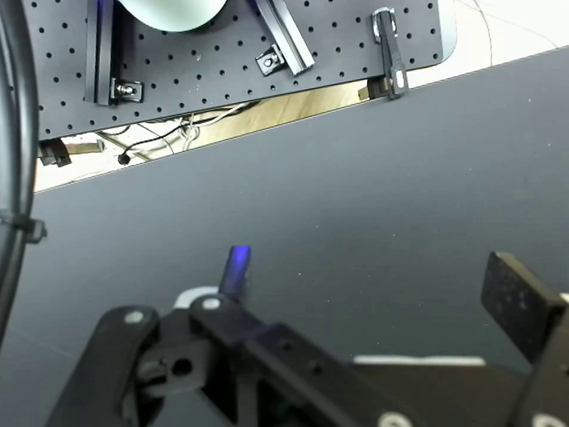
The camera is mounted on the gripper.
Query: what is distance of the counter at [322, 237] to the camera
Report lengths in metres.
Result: 0.607 metres
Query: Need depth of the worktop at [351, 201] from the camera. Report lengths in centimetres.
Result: 59.5 centimetres
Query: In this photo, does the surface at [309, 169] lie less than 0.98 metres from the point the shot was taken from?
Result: Yes
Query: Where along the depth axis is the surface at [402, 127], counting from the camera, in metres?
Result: 0.571 metres
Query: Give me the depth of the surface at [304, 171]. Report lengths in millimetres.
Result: 585 millimetres
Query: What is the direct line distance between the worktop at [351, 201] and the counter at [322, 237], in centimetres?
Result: 6.5 centimetres
